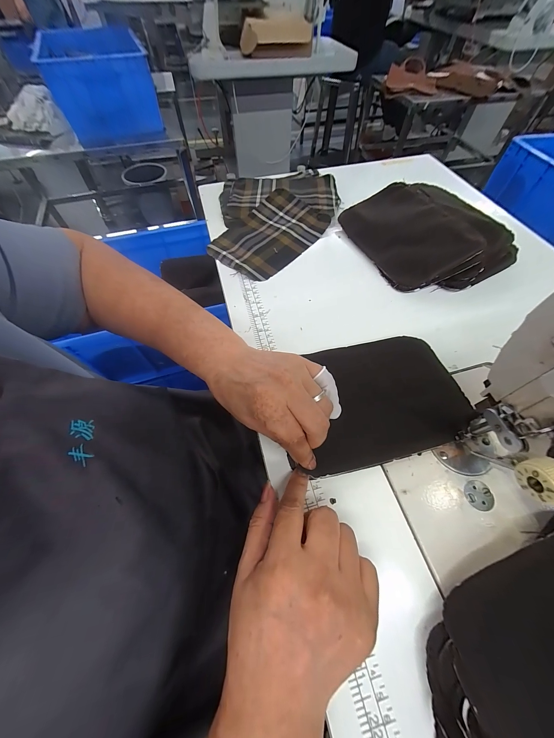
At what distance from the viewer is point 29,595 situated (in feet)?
0.463

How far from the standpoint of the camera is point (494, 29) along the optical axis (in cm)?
153.5

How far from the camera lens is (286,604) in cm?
14.2

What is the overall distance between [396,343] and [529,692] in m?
0.270

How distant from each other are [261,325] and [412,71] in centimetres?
206.9

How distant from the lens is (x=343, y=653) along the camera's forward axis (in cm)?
14.1

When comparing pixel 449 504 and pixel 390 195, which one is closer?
pixel 449 504

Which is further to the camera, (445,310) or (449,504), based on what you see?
(445,310)

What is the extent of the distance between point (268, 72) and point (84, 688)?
180.6 centimetres

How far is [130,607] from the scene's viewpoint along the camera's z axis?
171 millimetres

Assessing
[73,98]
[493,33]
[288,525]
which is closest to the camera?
[288,525]

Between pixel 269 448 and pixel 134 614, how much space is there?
0.149m

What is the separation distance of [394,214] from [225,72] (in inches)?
56.09

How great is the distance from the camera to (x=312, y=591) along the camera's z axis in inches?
5.63

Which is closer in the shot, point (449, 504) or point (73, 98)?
point (449, 504)

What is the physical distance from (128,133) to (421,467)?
1.501 metres

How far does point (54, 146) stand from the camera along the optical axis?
3.173 feet

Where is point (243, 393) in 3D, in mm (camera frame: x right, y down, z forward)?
(-28, 20, 202)

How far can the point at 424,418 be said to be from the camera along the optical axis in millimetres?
256

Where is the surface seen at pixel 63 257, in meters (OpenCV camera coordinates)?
(-0.222, -0.116, 0.256)

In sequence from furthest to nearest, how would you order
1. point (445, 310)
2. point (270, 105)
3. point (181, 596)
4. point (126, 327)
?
point (270, 105) → point (445, 310) → point (126, 327) → point (181, 596)

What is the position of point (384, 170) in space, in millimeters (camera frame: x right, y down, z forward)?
(241, -444, 551)

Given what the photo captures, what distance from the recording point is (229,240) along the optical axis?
0.404 metres
